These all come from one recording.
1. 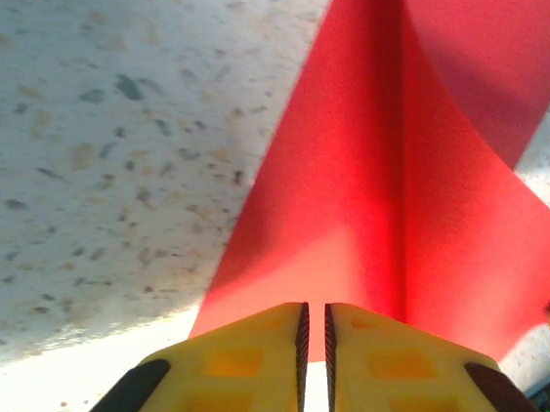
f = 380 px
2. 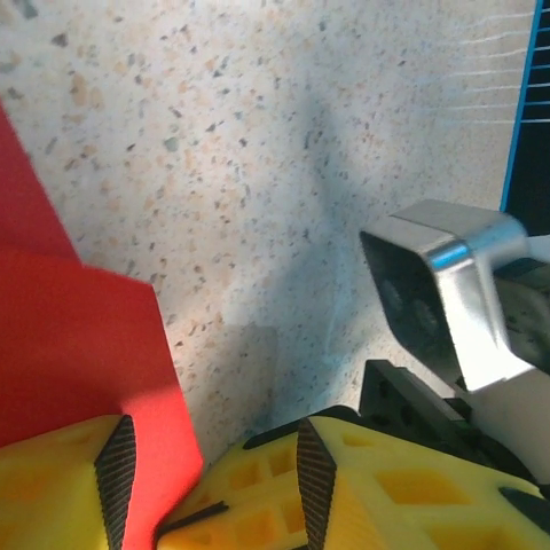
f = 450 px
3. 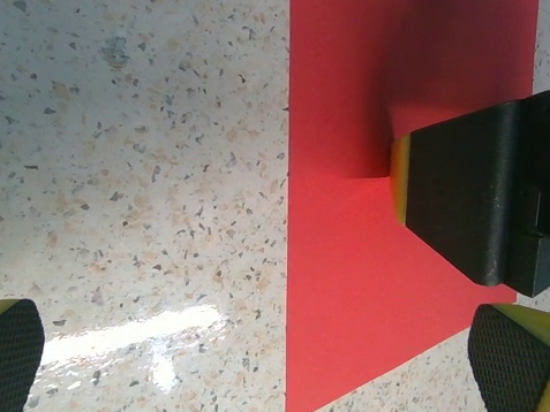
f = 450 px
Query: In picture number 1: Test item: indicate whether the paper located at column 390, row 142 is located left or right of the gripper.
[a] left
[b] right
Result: b
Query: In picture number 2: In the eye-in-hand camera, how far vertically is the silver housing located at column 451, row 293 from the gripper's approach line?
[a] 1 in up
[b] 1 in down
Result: a
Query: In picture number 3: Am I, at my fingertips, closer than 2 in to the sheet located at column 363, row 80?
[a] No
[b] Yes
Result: a
